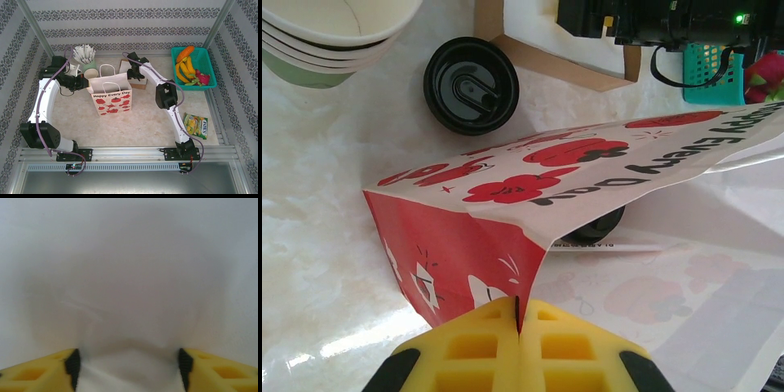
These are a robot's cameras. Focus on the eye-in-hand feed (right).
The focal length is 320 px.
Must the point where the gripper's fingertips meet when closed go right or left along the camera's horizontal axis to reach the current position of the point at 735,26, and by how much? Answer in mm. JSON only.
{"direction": "right", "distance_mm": 165}

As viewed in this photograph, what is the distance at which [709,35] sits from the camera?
25.9 centimetres

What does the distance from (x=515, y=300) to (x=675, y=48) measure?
1.019ft

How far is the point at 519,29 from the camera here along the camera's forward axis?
347mm

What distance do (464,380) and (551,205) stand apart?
0.053 m

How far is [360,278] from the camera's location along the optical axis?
0.287 meters

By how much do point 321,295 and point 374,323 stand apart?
0.179ft

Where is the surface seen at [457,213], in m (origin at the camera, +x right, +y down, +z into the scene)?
(-0.020, 0.005, 0.110)

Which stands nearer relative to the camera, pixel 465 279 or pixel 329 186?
pixel 465 279

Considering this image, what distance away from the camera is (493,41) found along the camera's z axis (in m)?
0.316

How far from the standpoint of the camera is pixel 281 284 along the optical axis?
9.99 inches

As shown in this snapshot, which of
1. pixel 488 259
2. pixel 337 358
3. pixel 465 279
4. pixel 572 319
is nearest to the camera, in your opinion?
pixel 572 319

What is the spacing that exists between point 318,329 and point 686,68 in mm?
650

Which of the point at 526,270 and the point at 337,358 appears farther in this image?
the point at 337,358

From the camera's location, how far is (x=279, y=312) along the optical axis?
0.254m

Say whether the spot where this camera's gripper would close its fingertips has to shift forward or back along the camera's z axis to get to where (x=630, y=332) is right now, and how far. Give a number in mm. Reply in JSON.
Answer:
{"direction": "forward", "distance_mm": 126}

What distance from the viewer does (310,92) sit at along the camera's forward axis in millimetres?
259

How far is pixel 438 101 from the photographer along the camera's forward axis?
294 mm

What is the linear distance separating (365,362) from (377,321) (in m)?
0.038

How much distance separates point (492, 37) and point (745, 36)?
214mm

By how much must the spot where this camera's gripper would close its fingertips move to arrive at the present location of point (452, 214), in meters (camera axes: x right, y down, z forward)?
(-0.024, -0.028, 0.020)

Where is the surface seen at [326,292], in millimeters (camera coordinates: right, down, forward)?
(-164, 80, 272)

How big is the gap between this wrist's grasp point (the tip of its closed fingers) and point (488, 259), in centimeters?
2.0

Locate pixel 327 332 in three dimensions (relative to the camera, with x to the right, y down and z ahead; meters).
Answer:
(-0.165, 0.115, 0.274)

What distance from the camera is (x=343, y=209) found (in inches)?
10.88

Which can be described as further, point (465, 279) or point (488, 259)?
point (465, 279)

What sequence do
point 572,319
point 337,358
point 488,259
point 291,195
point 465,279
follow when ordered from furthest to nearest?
point 337,358, point 291,195, point 465,279, point 488,259, point 572,319
